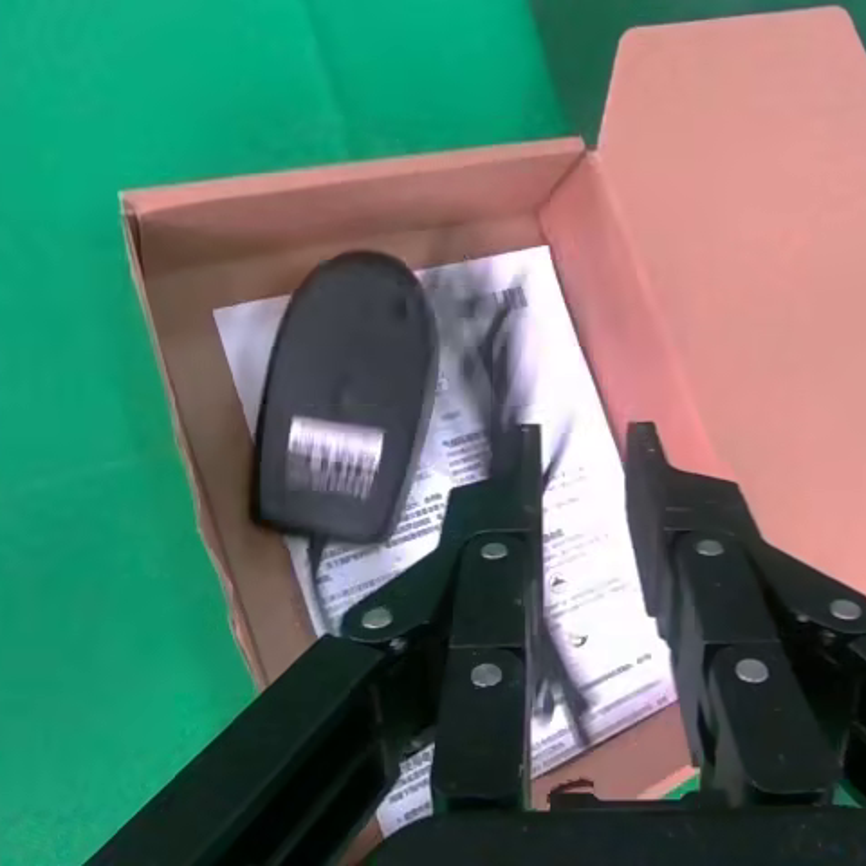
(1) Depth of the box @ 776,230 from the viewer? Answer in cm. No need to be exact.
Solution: Around 34 centimeters.
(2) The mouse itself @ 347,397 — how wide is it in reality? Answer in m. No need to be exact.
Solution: Probably around 0.06 meters.
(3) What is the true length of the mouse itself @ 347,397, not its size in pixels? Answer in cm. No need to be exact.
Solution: I'd guess 10 centimeters.
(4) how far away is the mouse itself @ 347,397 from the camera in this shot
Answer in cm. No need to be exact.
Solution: Estimated at 27 centimeters.
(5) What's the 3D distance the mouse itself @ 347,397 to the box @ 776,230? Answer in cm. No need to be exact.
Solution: Close to 19 centimeters.
